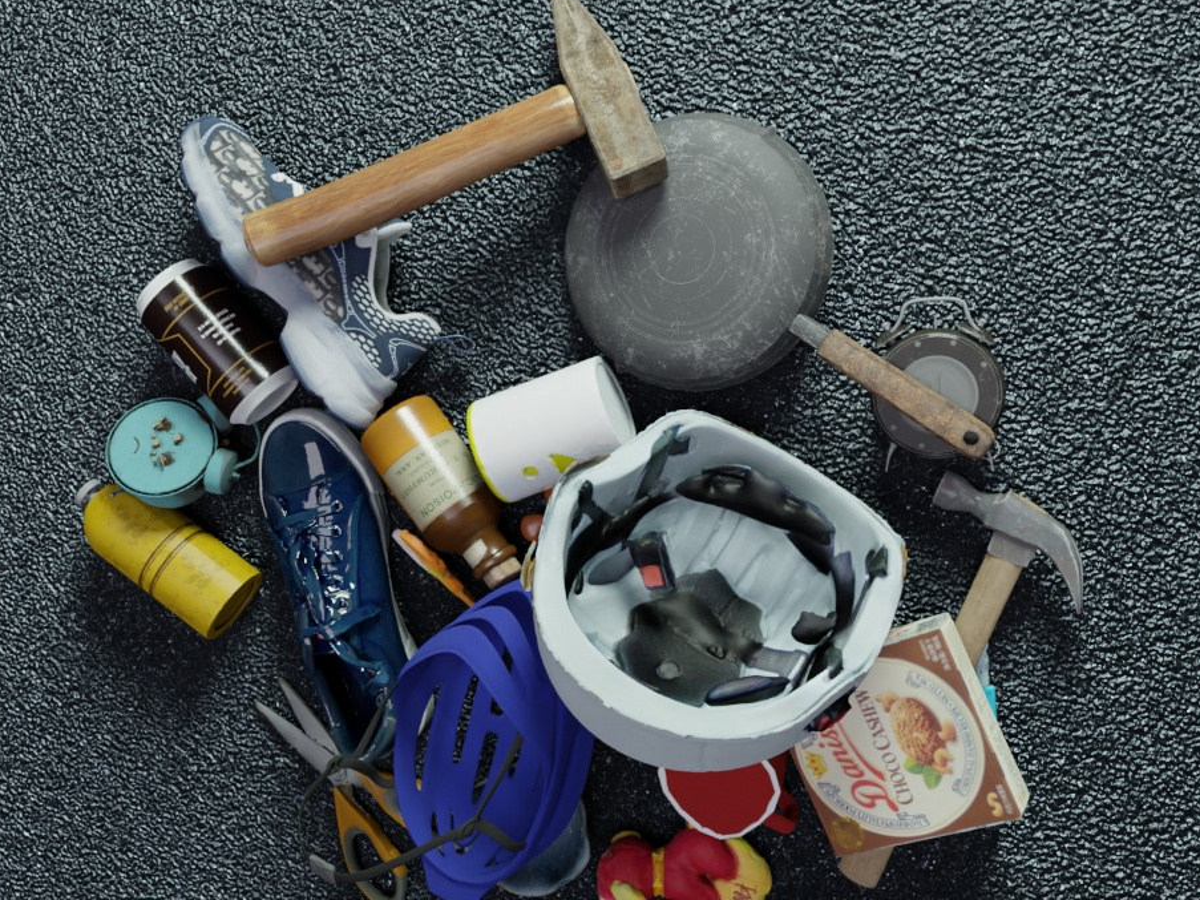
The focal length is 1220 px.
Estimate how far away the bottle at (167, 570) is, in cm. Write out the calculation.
Endpoints: (81, 487), (242, 612)
Actual size ≈ 17.2 cm
Size in pixels = √((242 − 81)² + (612 − 487)²) = 204 px
Distance = focal length × actual size / size in pixels = 1220 × 17.2 / 204 = 102.9 cm
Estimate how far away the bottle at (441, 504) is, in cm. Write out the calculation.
Endpoints: (389, 409), (505, 583)
Actual size ≈ 16.2 cm
Size in pixels = √((505 − 389)² + (583 − 409)²) = 209 px
Distance = focal length × actual size / size in pixels = 1220 × 16.2 / 209 = 94.6 cm
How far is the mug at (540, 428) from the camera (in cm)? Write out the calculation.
Endpoints: (474, 461), (627, 403)
Actual size ≈ 12.3 cm
Size in pixels = √((627 − 474)² + (461 − 403)²) = 164 px
Distance = focal length × actual size / size in pixels = 1220 × 12.3 / 164 = 91.5 cm
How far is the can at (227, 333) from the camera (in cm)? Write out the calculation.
Endpoints: (160, 272), (278, 408)
Actual size ≈ 14.5 cm
Size in pixels = √((278 − 160)² + (408 − 272)²) = 180 px
Distance = focal length × actual size / size in pixels = 1220 × 14.5 / 180 = 98.3 cm
